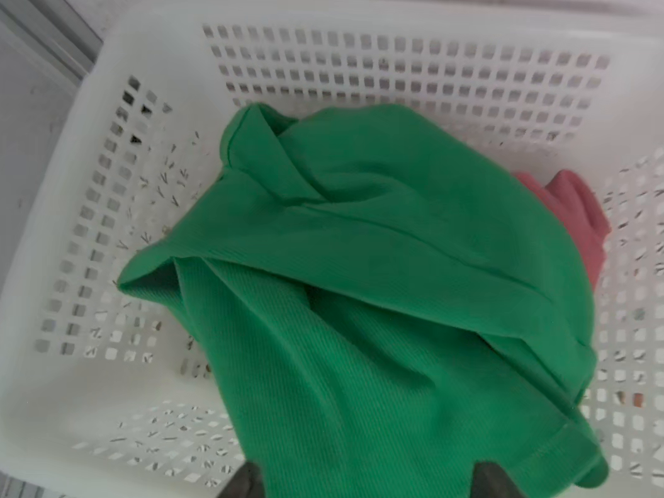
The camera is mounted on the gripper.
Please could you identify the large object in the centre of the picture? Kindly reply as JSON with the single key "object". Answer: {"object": "green cloth or garment"}
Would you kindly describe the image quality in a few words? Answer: Slightly soft, with muted lighting
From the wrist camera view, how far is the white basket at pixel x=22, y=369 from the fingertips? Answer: Around 8.8 inches, I'd say.
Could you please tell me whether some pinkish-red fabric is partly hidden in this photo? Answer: Yes, some pinkish-red fabric is partly hidden on the right side.
